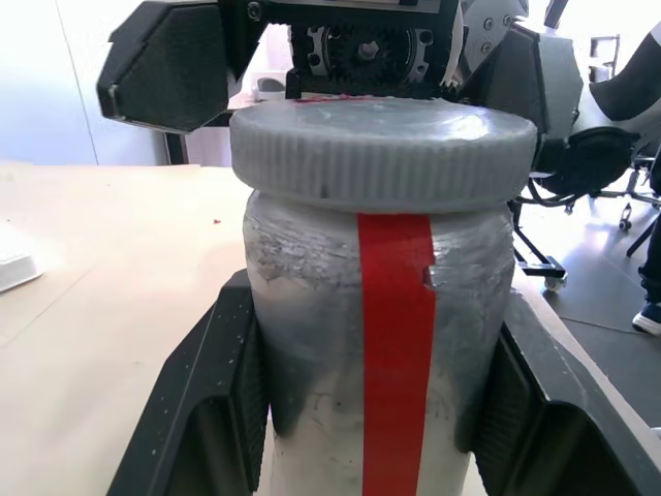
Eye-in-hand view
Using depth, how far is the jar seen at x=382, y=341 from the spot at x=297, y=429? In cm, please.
2.6 cm
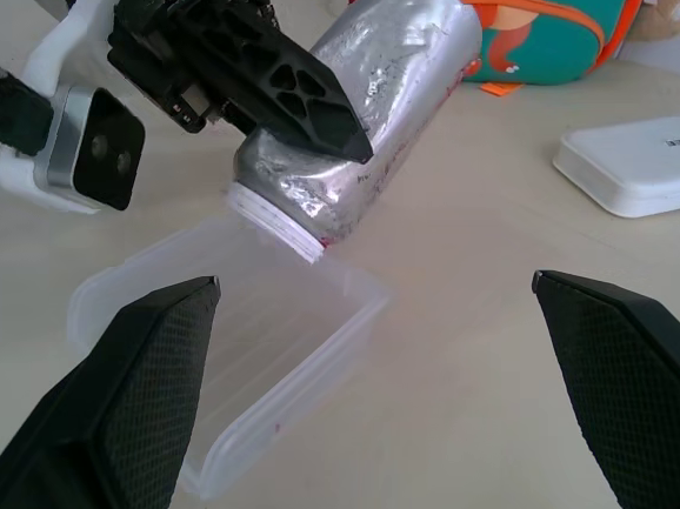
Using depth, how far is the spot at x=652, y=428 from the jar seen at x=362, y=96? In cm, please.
12.7 cm
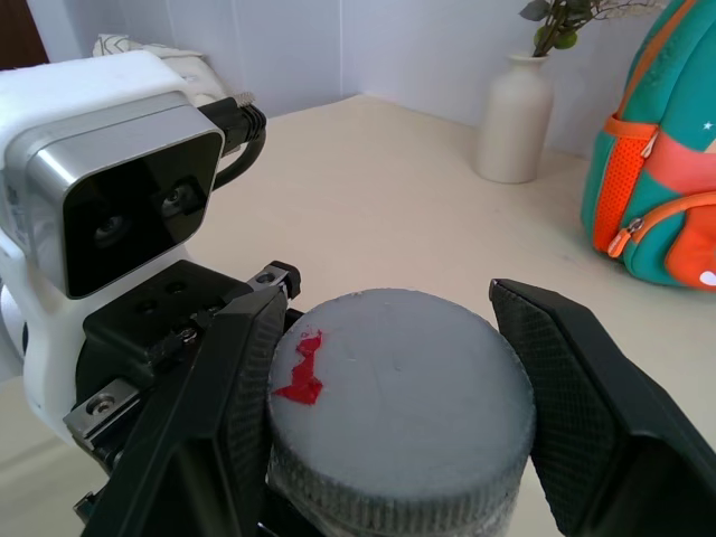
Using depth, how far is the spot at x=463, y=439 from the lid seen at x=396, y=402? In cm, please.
1.2 cm
